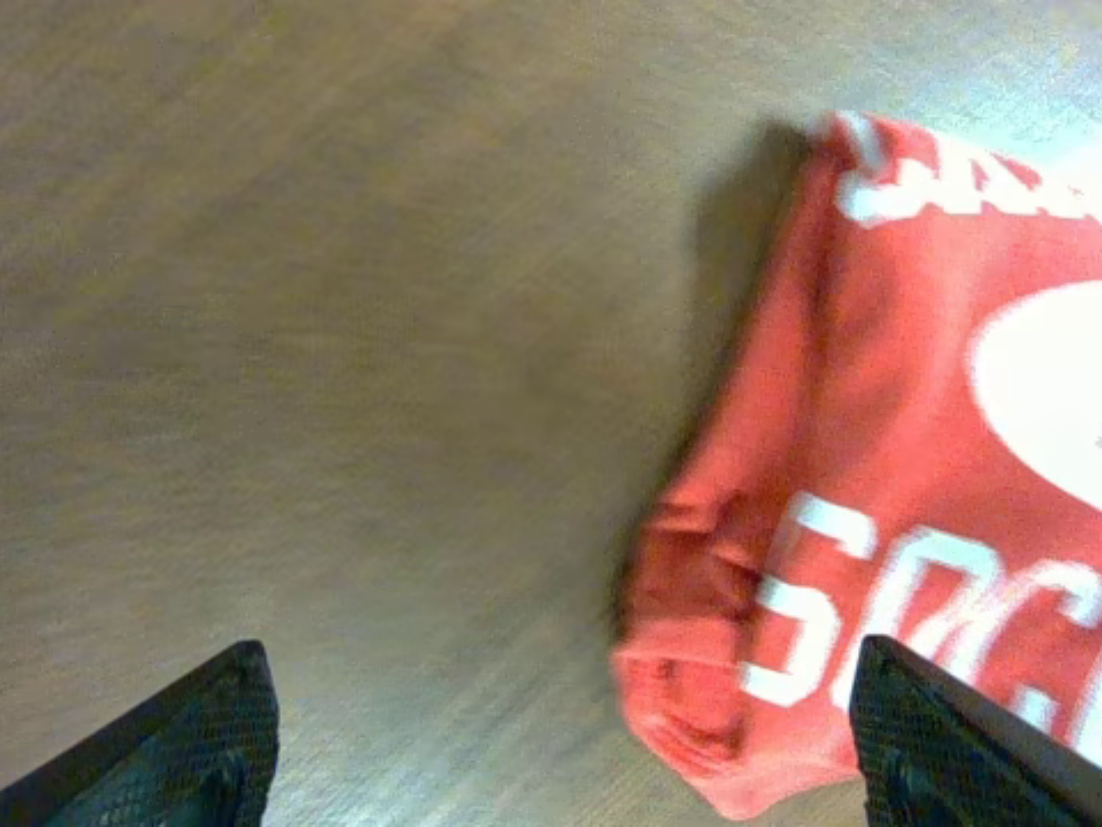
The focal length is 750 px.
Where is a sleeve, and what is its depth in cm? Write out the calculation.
Position in the image: (717, 513)
Edges: (663, 757), (778, 239)
Apparent size = √((778 - 663)² + (757 - 239)²) = 531 px
True size ≈ 13.8 cm
Depth = focal length × true size / apparent size = 750 × 13.8 / 531 = 19.5 cm
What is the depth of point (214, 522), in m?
0.180
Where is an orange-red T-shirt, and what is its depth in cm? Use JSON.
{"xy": [988, 481], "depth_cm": 18.6}
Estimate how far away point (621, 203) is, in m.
0.187
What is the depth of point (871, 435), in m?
0.186
